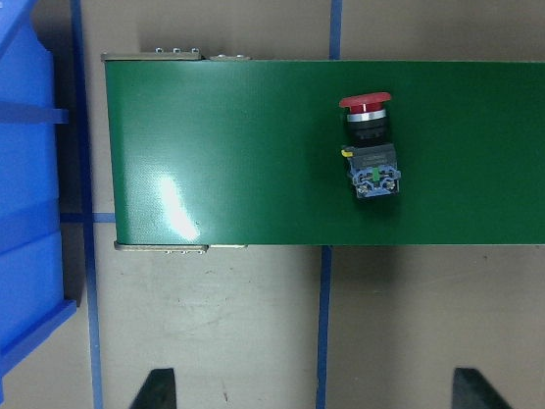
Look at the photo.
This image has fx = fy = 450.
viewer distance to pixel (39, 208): 41.2 cm.
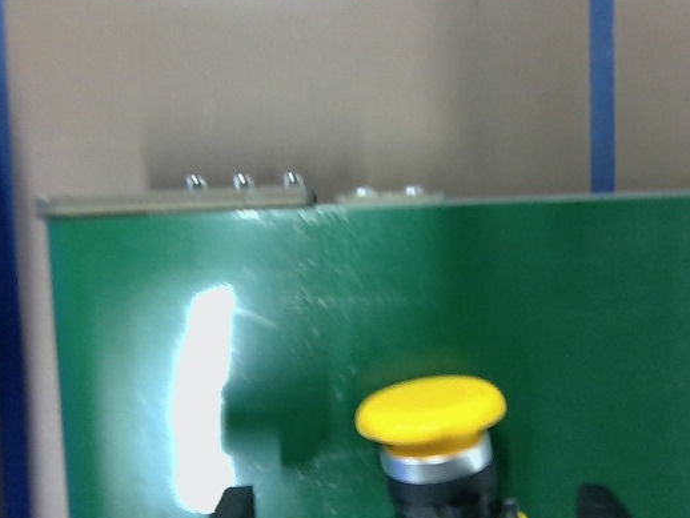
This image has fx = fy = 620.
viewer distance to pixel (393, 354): 17.9 cm.
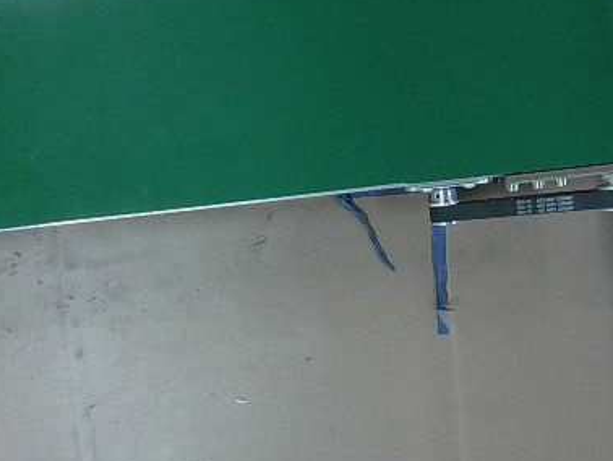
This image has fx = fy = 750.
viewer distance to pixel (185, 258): 51.1 cm.
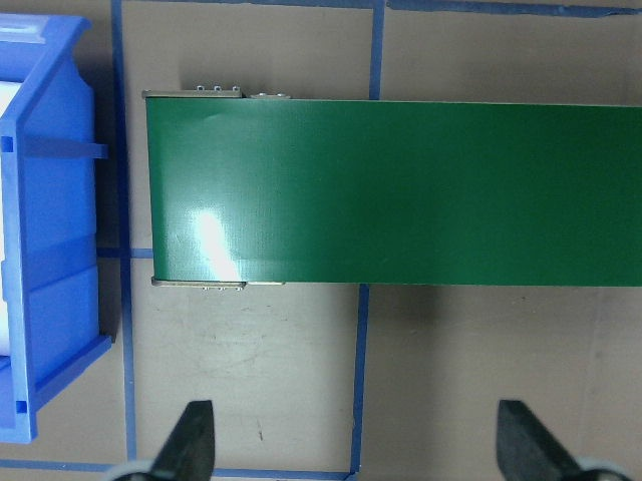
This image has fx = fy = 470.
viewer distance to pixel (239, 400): 48.7 cm.
